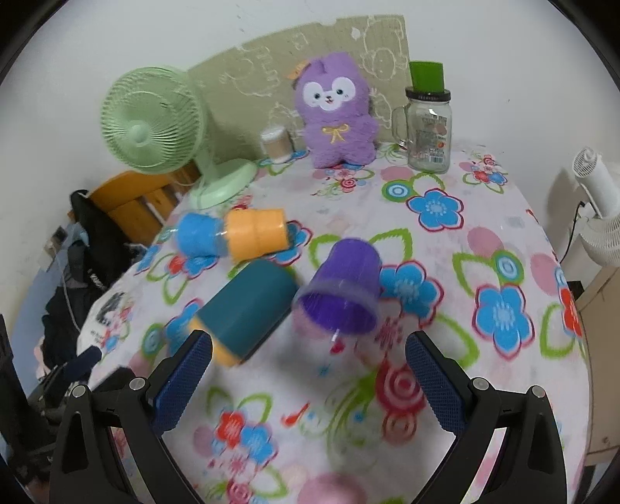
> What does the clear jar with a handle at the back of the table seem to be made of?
It seems to be made of clear glass or plastic.
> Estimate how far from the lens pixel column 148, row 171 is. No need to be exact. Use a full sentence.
Seen from the camera, pixel column 148, row 171 lies at a depth of 35 centimetres.
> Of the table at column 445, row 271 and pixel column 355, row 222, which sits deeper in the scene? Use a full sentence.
In terms of distance to the camera, between the table at column 445, row 271 and pixel column 355, row 222 the larger belongs to pixel column 355, row 222.
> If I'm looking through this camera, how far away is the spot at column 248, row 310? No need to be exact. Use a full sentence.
The spot at column 248, row 310 is at a depth of 21 centimetres.
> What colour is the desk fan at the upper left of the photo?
The fan is pale green.
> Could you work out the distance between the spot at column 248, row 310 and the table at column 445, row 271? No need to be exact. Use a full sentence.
The segment joining the spot at column 248, row 310 and the table at column 445, row 271 has a length of 21 centimetres.
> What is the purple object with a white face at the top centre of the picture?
A plush toy
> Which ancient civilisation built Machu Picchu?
Machu Picchu was built by the Inca civilisation.
